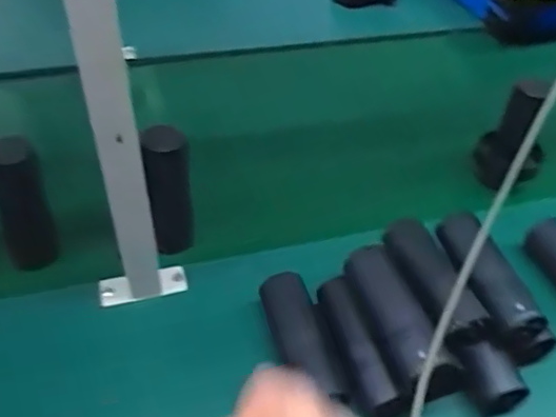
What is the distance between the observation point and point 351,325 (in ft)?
2.205

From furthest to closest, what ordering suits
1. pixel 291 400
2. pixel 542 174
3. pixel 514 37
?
pixel 514 37 > pixel 542 174 > pixel 291 400

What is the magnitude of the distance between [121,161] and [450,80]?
37.23 inches

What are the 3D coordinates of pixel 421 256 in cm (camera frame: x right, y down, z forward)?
(15.7, 5.2, 66.9)

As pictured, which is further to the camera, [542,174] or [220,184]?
[542,174]

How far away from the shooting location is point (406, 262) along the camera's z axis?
0.670m

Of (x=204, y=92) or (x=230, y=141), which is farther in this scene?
(x=204, y=92)

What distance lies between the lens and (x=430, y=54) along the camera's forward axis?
4.288 feet

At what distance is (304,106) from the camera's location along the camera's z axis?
1359 millimetres

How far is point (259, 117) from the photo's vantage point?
1366 millimetres

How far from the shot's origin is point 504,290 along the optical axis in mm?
636

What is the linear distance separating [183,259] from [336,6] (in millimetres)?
764

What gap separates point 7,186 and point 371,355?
446 millimetres

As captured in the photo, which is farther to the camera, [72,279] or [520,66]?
[520,66]

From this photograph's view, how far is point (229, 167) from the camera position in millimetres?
912

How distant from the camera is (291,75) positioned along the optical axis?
1.272 m

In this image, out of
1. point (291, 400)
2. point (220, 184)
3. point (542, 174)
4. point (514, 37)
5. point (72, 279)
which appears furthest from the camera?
point (514, 37)

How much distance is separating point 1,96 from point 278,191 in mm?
516

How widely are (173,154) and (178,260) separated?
0.157 m

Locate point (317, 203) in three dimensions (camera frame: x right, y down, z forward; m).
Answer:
(0.060, -0.007, 0.942)

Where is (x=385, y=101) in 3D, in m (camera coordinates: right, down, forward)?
(0.244, -0.242, 1.391)

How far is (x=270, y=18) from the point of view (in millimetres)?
1327

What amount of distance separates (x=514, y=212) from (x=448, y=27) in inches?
21.84
